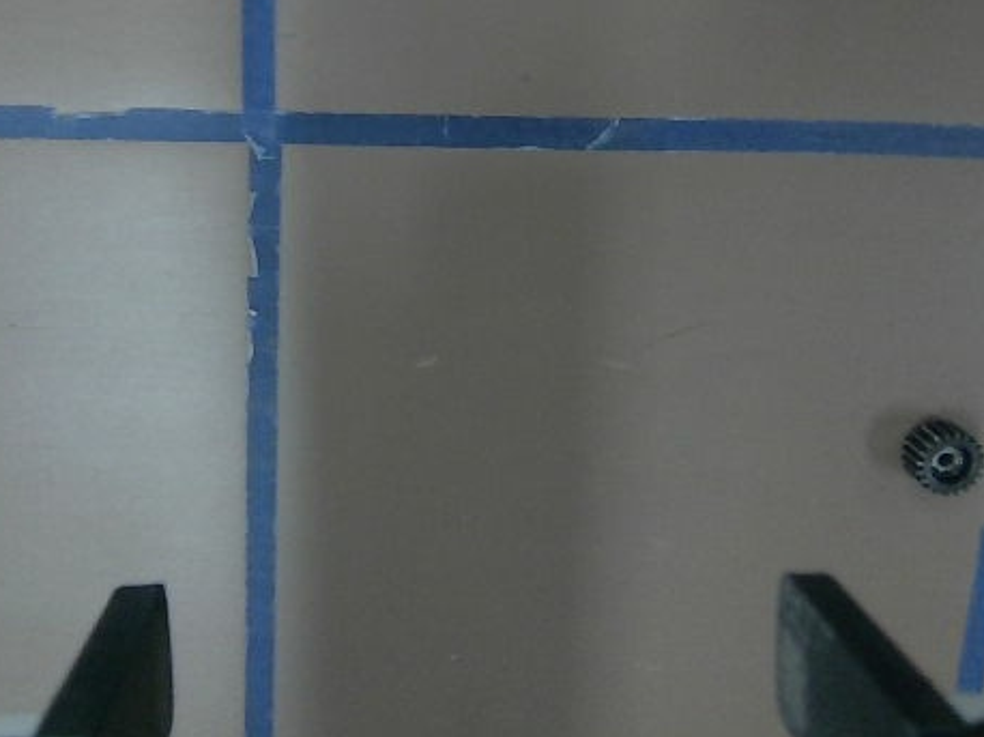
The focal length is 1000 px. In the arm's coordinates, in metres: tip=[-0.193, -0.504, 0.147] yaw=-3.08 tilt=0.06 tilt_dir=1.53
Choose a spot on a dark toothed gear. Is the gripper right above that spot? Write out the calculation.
Dark toothed gear: at (944, 456)
Going straight down, the gripper lands at: (433, 342)
Gap right in the image ≈ 0.163 m
Gap up in the image ≈ -0.040 m
Image right, in the arm's axes = (cos(yaw), sin(yaw)) = (cos(-3.08), sin(-3.08)) = (-0.998, -0.062)
Image up, in the arm's axes = (-sin(yaw), cos(yaw)) = (0.062, -0.998)
Move = gap right × image right + gap up × image up = 0.163 × (-0.998, -0.062) + (-0.040) × (0.062, -0.998) = (-0.165, 0.030) m
Target = tip + move = (-0.193, -0.504) + (-0.165, 0.030) = (-0.358, -0.474) m
Distance to move = √((-0.165)² + 0.030²) = 0.168 m
Lined up (within 0.02 m)? 0.168 ≥ 0.02, so no
